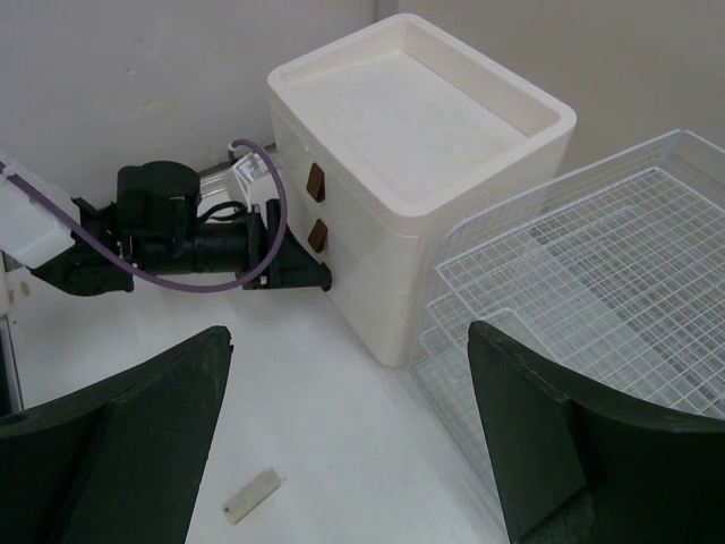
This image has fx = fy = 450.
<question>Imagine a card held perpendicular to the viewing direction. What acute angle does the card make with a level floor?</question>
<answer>~39 deg</answer>
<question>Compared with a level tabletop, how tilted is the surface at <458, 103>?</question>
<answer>~1 deg</answer>
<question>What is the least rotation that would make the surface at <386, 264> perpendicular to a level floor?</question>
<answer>~0 deg</answer>
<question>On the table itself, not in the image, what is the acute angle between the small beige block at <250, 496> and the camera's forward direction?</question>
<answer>~47 deg</answer>
